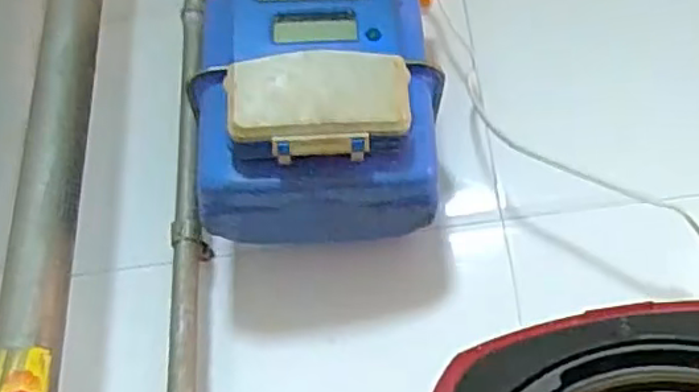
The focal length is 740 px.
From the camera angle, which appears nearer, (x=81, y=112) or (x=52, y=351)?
(x=52, y=351)

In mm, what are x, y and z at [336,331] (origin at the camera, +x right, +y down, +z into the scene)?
(-11, 117, 636)

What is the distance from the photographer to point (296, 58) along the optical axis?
1.650 ft

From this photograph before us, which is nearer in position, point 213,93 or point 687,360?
point 687,360

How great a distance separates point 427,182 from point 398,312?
0.488ft

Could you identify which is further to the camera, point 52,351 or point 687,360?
point 52,351

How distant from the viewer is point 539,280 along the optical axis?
61.3 centimetres

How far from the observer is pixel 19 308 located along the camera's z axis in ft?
1.770

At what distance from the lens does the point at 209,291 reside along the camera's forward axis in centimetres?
65.9

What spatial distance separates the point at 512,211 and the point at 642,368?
251 mm

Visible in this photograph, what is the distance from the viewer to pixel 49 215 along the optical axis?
22.57 inches

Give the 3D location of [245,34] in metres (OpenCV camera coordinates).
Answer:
(-0.074, -0.114, 0.520)

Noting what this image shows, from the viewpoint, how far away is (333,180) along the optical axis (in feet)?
1.723

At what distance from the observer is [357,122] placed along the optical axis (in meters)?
0.495

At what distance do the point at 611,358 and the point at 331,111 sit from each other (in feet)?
0.755

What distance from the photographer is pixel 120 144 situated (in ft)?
2.394

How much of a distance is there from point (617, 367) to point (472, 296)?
21.6 centimetres

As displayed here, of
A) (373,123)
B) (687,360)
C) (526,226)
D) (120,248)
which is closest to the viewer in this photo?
(687,360)

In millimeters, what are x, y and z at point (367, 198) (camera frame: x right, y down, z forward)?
(14, 2, 538)

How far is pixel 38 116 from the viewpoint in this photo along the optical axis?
60.7 cm

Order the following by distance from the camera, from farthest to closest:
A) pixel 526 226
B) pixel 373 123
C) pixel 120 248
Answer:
pixel 120 248 → pixel 526 226 → pixel 373 123

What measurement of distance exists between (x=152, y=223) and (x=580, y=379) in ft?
1.569

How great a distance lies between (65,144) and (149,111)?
0.580ft
